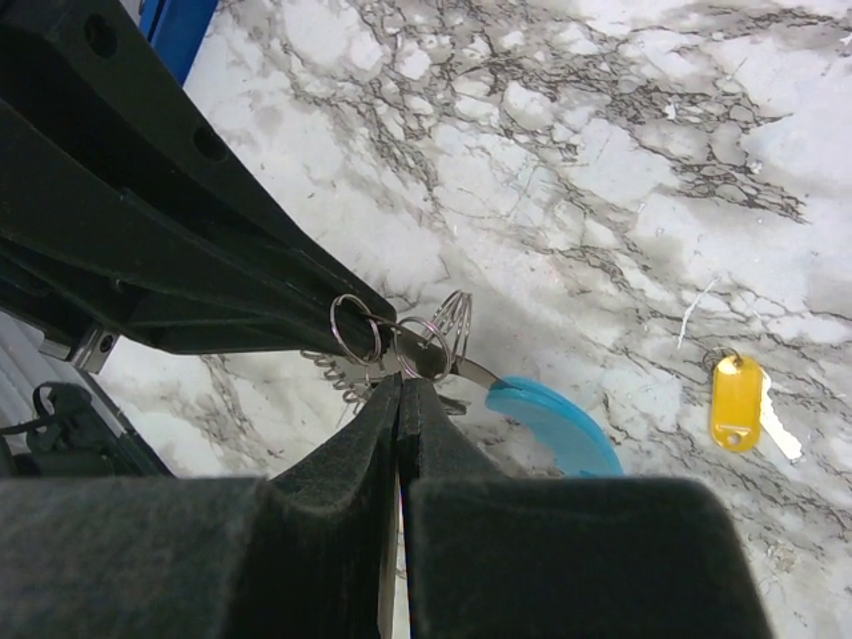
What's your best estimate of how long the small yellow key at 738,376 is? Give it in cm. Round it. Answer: 5 centimeters
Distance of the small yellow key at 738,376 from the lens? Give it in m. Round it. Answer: 0.26 meters
